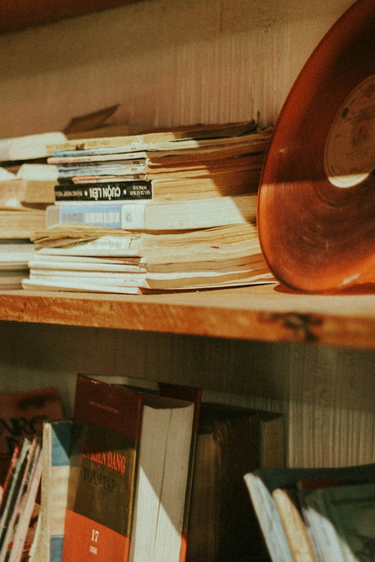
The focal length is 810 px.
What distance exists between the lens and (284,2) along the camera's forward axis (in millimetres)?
1189

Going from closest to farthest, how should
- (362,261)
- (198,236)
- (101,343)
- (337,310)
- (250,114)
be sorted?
(337,310) → (362,261) → (198,236) → (250,114) → (101,343)

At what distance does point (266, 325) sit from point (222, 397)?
1.73 ft

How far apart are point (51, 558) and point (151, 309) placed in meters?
0.50

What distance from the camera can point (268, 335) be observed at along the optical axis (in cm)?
76

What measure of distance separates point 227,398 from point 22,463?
342 mm

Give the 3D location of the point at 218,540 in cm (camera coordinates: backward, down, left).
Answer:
(-109, 35, -4)

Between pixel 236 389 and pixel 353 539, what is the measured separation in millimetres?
464

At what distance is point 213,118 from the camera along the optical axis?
129 centimetres

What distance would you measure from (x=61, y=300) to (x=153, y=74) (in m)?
0.54

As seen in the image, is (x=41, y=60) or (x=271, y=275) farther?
(x=41, y=60)

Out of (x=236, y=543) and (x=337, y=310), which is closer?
(x=337, y=310)

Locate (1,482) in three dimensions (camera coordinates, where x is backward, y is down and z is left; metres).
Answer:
(-1.44, 0.36, 0.33)

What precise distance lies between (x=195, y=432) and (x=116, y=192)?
0.34 meters

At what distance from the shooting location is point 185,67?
1.33 metres

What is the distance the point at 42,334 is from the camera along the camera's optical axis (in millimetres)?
1602

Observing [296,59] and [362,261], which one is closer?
[362,261]

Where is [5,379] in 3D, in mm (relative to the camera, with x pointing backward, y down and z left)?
(-1692, 207, 382)

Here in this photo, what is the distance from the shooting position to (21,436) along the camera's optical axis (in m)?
1.48

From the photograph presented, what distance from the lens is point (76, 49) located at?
1.51 m

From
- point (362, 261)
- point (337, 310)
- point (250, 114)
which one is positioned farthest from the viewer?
point (250, 114)

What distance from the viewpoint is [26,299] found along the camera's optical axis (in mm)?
1067

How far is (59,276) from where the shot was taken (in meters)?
1.18
